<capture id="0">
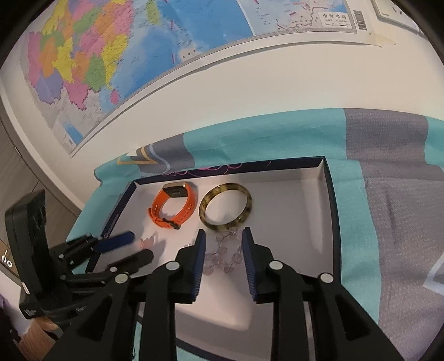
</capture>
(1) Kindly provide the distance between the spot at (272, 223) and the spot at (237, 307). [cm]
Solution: 8.5 centimeters
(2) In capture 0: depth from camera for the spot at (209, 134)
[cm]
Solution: 25.6 centimeters
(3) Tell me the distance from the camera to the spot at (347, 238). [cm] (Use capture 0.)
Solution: 11.6 centimeters
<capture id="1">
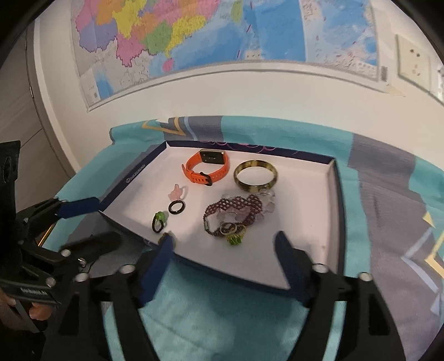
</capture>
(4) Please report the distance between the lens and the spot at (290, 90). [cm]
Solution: 23.9 centimeters
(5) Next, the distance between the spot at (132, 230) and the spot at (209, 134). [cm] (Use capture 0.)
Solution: 19.2 centimeters
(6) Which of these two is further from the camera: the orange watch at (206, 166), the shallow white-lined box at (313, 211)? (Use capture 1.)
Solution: the orange watch
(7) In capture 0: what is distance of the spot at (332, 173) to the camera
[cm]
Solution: 16.1 centimeters
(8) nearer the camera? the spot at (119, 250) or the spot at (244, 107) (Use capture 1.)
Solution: the spot at (119, 250)
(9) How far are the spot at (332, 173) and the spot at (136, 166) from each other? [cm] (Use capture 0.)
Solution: 39.9 centimeters
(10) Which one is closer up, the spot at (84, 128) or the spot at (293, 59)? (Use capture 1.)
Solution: the spot at (293, 59)
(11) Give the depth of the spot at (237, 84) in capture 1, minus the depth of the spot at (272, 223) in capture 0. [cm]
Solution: 11.1 centimeters
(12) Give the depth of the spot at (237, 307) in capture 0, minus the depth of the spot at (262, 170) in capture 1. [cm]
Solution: -12.5 centimeters
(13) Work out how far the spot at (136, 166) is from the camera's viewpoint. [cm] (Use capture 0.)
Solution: 37.5 centimeters
